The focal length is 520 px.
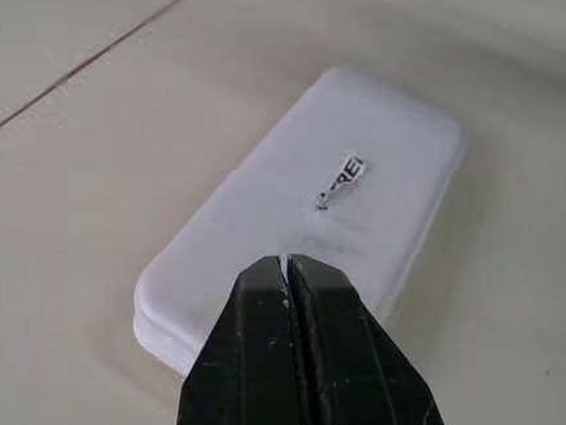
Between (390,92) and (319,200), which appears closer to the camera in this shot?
(319,200)

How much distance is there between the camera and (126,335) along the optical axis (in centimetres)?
19.4

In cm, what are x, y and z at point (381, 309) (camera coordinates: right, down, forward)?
(3.8, 3.8, 20.6)

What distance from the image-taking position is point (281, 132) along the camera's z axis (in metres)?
0.256

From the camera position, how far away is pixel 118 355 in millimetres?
189

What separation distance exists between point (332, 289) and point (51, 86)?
249 millimetres

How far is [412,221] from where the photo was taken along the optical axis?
0.781ft

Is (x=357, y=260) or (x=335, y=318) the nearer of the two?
(x=335, y=318)

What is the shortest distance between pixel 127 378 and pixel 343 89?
0.188 metres

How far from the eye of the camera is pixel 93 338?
0.191m

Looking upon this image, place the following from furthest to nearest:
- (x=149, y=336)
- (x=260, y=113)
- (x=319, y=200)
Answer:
(x=260, y=113), (x=319, y=200), (x=149, y=336)

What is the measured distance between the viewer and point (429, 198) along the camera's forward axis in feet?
0.819

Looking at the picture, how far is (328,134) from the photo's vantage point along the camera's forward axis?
0.860ft

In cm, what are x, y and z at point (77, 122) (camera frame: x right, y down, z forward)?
(-10.5, -4.7, 25.9)

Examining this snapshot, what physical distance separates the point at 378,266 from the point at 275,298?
0.487 ft

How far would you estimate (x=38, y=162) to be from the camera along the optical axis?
0.779ft

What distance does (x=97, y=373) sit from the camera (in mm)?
183

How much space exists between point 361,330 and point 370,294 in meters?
0.141

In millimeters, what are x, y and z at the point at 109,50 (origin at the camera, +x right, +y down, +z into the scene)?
(-103, -96, 302)

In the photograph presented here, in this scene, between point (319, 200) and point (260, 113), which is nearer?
point (319, 200)

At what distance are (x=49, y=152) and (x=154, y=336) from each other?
0.383 feet

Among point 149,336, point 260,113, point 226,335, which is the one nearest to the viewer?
point 226,335

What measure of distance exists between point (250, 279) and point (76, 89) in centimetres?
23.4
